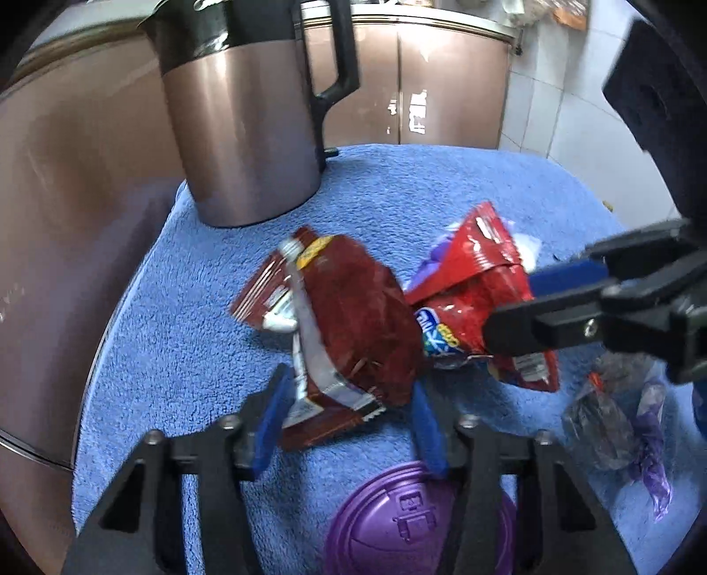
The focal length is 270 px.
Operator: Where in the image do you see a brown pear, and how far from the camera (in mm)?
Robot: I don't see any brown pear in this image.
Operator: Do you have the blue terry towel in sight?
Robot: yes
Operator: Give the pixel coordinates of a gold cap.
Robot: The camera can't see the gold cap from here.
